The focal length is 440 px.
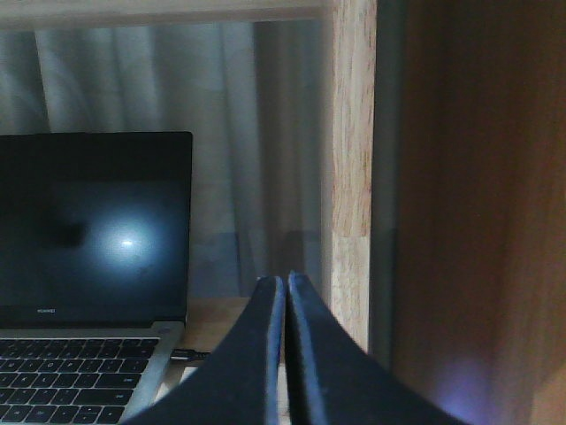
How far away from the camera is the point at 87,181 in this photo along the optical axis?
52.8 centimetres

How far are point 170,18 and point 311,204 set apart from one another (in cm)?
34.0

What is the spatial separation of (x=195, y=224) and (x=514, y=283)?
409 millimetres

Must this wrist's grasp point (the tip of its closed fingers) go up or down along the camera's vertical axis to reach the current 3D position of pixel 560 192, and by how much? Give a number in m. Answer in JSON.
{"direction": "up", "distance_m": 0.034}

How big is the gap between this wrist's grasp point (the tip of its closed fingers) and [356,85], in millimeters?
170

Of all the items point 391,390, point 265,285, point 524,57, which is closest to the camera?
point 391,390

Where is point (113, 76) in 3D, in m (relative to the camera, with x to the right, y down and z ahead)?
(-0.223, -0.163, 0.591)

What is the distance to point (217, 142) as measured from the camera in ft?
1.999

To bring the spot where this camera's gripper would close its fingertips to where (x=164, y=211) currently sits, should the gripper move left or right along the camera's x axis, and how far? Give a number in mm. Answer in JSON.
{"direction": "left", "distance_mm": 137}

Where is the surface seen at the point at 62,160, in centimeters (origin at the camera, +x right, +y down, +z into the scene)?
(-26.5, -4.6, 53.7)

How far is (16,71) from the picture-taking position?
59.7cm

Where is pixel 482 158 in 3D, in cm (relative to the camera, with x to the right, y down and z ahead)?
(18.6, -3.6, 40.7)

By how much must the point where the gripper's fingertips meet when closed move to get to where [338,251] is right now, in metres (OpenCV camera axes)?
(0.035, 0.002, 0.144)

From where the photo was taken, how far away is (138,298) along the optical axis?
0.506m

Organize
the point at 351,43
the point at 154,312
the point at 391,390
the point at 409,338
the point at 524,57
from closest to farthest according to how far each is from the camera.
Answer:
the point at 391,390
the point at 351,43
the point at 524,57
the point at 154,312
the point at 409,338

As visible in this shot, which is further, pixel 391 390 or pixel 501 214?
pixel 501 214

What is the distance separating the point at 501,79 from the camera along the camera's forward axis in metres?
0.384

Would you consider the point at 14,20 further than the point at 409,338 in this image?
No

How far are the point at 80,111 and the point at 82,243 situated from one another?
194 mm

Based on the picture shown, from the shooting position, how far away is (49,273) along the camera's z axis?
515mm

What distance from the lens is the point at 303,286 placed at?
110 mm

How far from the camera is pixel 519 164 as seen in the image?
0.361 m

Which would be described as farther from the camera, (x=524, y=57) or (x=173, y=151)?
(x=173, y=151)

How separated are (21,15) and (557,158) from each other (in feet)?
1.516

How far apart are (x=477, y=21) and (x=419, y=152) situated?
0.176 m

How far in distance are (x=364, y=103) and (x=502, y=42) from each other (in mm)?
209

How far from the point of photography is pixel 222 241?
0.645m
